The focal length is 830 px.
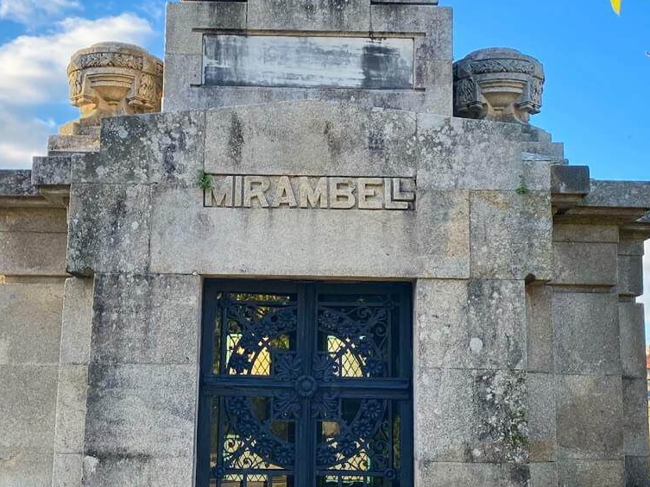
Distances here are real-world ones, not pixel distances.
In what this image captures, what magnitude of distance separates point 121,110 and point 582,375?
3.76 meters

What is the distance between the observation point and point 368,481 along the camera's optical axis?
5205 millimetres

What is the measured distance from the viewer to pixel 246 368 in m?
5.20

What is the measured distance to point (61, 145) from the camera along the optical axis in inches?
229

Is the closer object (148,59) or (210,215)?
(210,215)

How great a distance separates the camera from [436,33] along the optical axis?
566 centimetres

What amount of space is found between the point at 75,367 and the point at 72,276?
0.58 metres

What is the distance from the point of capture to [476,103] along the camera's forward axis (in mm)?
6080

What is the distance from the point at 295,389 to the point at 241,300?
657 mm

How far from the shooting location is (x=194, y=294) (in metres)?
5.02

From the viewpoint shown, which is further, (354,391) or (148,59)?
(148,59)

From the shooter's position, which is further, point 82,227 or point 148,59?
point 148,59

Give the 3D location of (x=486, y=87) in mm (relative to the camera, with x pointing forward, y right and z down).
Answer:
(6053, 1160, -1127)

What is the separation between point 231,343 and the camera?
206 inches

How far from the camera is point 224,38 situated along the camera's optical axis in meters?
5.61

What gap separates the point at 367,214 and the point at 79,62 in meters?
2.50

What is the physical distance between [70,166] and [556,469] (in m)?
3.63

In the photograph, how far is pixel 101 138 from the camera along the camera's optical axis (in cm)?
518

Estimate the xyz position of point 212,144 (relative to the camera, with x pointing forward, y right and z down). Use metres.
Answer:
(5.16, -0.70, -0.62)

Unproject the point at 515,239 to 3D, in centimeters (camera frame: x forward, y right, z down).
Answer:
(514, 117, -3)

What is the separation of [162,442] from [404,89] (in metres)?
2.75
